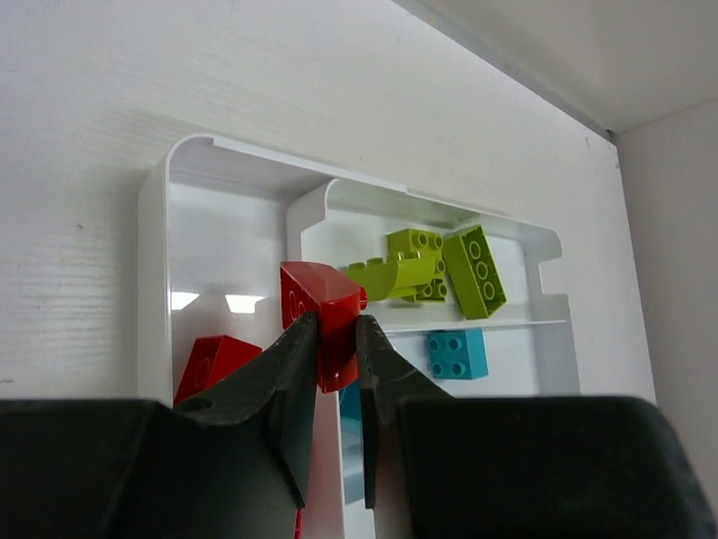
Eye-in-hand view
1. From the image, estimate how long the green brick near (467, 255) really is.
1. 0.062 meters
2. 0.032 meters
1
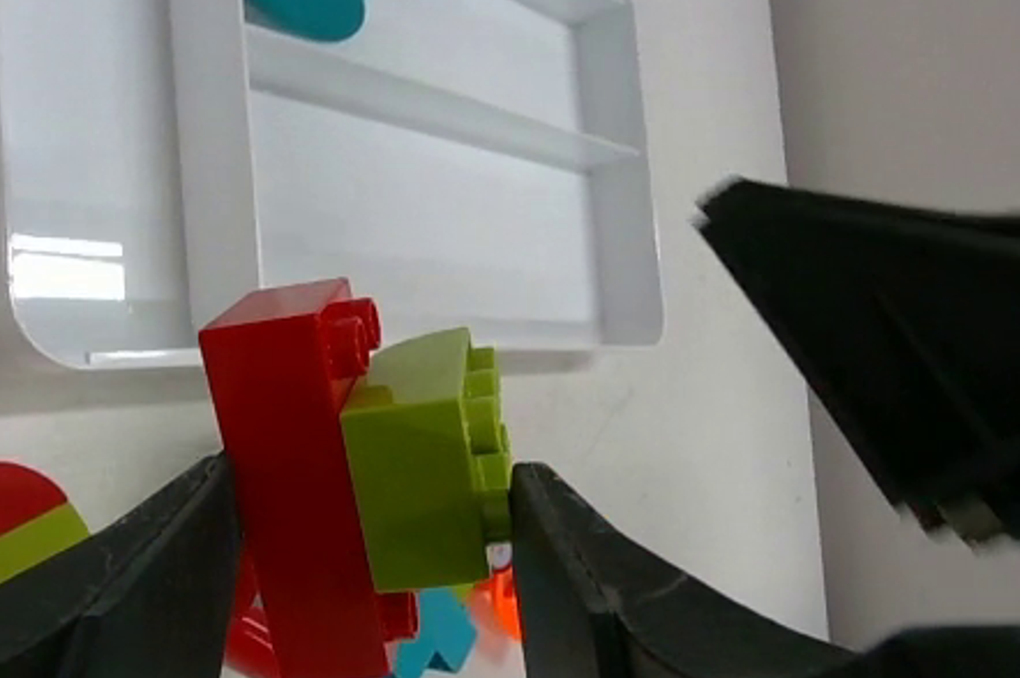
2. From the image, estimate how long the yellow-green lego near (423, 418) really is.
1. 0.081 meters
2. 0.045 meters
2
